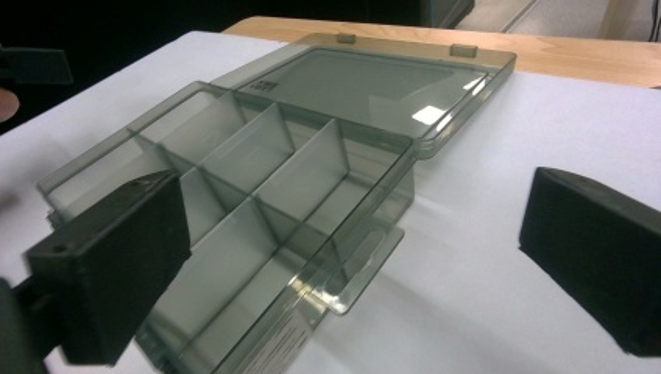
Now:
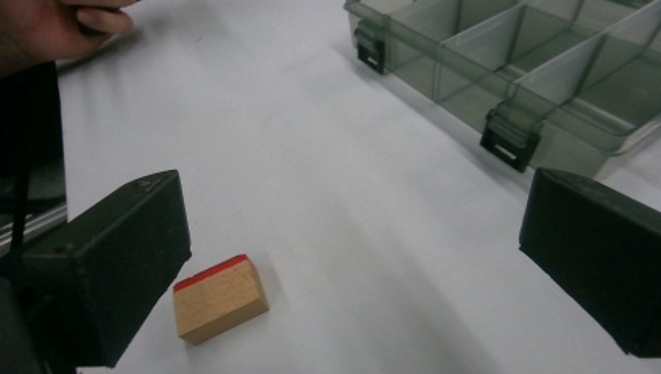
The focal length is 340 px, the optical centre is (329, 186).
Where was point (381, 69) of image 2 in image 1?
hidden
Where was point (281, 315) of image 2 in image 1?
out of view
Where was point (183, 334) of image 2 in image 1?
out of view
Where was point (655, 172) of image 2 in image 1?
[342, 336]
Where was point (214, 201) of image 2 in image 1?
out of view
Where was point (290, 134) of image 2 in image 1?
out of view
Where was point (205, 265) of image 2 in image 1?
out of view
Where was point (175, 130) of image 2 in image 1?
out of view
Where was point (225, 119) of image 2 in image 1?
out of view
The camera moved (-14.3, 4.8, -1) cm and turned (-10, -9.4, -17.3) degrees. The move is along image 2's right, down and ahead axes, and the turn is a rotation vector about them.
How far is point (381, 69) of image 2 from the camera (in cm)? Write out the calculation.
Same point in image 1: hidden, so can't triangulate
Depth by eye ≈ 23.3 cm
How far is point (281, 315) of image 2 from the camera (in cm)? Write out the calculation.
Same point in image 1: out of view, so can't triangulate
Depth by eye ≈ 14.7 cm
